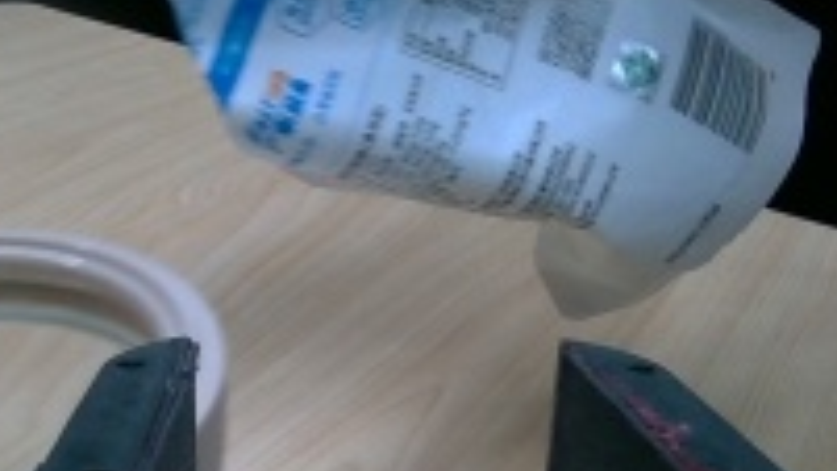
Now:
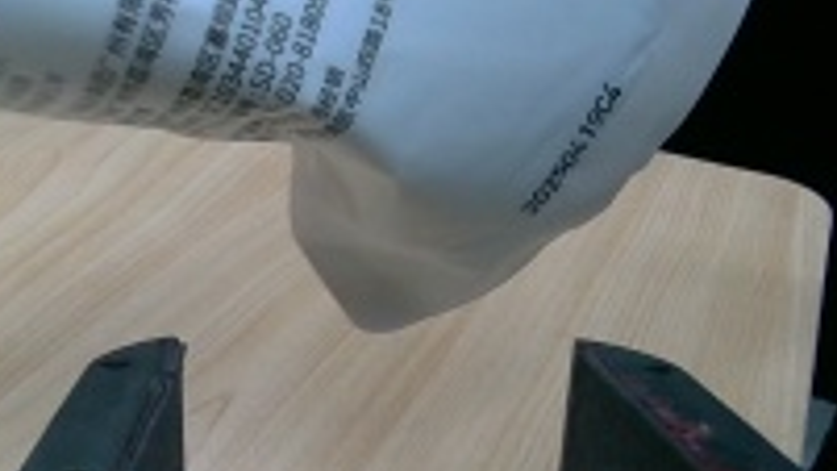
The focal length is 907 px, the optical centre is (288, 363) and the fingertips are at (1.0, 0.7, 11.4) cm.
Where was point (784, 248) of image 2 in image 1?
out of view
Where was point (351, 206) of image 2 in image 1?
[575, 253]
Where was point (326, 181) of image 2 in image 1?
[561, 239]
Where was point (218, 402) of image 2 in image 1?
[431, 392]
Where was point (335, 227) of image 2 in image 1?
[564, 264]
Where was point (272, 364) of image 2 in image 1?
[481, 360]
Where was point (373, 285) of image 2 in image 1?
[575, 297]
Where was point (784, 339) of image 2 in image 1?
out of view
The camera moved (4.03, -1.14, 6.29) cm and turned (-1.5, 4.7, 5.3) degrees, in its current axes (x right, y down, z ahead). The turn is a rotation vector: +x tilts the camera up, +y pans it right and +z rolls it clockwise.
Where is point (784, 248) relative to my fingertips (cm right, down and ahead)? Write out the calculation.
Match in image 1: out of view, so can't triangulate
Depth: about 30.4 cm
Right of the camera: about 16.8 cm
Down from the camera: about -3.9 cm
Offset = (right, down, depth) - fingertips = (16.8, -3.9, 30.4) - (1.0, 0.7, 11.4) = (15.8, -4.6, 19.0) cm
Between the fingers? no
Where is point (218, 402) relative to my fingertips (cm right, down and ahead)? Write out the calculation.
Match in image 1: (431, 392)
Lens distortion: small
Corrected for the turn = (431, 392) rotated by (1.5, -4.7, -5.3) degrees = (357, 358)
Parallax in x = 357 - 218 = 139 px
Pixels from centre = 357 - 288 = 69 px
Depth = (focal length * move right - pixels from centre * move ahead) / parallax = (907 * 4.03 - 69 * 6.29) / 139 = (3655.21 - 434.01) / 139 = 3221.2 / 139 = 23.2 cm
Right of the camera = (x - centre x) * depth / focal length = (218 - 288) * 23.2 / 907 = -1.8 cm
Down from the camera = (y - centre y) * depth / focal length = (402 - 363) * 23.2 / 907 = 1.0 cm
Offset = (right, down, depth) - fingertips = (-1.8, 1.0, 23.2) - (1.0, 0.7, 11.4) = (-2.8, 0.3, 11.8) cm
Between the fingers? no
